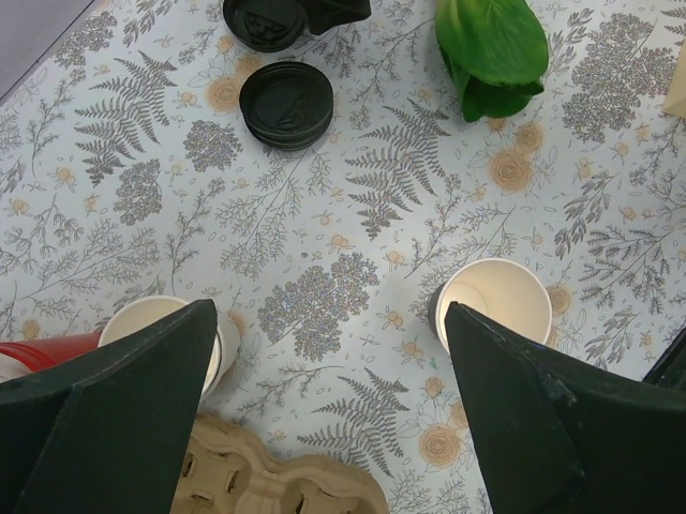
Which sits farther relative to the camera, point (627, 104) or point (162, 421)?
point (627, 104)

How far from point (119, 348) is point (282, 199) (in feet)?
1.161

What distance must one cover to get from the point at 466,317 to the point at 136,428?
0.094m

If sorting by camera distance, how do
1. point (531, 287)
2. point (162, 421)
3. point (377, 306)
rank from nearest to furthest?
1. point (162, 421)
2. point (531, 287)
3. point (377, 306)

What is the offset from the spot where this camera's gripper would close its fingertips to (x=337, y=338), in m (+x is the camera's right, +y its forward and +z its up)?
(0.004, 0.276, -0.061)

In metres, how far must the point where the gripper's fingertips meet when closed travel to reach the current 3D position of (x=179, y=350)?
0.054

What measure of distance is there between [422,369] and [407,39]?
0.353m

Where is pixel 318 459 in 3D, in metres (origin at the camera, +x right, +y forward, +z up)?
(-0.014, 0.363, -0.173)

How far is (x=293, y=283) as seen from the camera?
43.2cm

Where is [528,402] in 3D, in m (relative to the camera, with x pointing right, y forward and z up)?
(0.041, 0.087, -0.030)

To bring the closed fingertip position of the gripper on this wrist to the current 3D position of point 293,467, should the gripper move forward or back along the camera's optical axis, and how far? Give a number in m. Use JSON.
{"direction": "forward", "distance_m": 0.202}

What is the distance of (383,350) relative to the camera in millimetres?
423

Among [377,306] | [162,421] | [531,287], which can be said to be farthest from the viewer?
[377,306]

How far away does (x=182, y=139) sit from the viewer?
449 millimetres

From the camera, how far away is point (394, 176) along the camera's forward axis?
17.35 inches

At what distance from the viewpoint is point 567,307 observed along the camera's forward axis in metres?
0.424

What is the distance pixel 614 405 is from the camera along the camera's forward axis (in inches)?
2.43

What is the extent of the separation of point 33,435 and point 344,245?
38.0 cm

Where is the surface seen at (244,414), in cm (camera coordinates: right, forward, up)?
(-9.0, 41.9, -15.4)

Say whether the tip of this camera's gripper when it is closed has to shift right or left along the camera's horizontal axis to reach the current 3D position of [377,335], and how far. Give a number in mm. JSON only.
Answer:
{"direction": "right", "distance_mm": 45}

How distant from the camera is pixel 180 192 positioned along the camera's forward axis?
44.3 cm

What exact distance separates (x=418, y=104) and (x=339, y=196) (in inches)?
5.18

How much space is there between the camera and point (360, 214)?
437 millimetres

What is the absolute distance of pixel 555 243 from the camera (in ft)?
1.414

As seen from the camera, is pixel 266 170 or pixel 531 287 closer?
pixel 531 287

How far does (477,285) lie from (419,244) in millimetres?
71

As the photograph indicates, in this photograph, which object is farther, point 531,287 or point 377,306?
point 377,306
